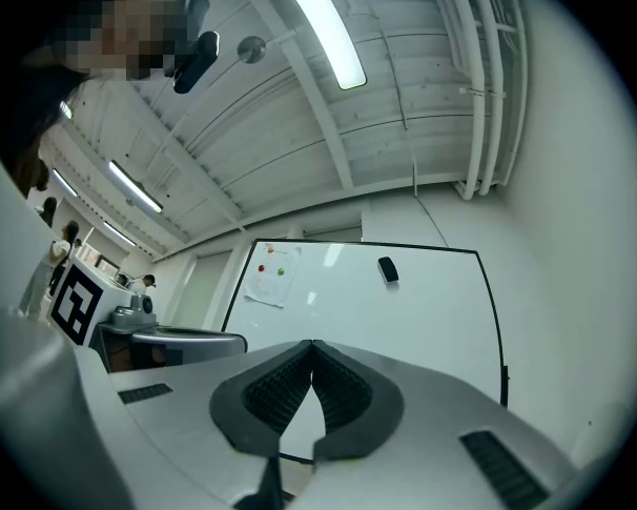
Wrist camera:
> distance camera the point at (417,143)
about 1.22 m
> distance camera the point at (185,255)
about 3.14 m
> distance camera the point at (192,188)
about 1.95 m
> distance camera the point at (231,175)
about 1.79 m
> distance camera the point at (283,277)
about 0.69 m
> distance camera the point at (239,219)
about 2.27 m
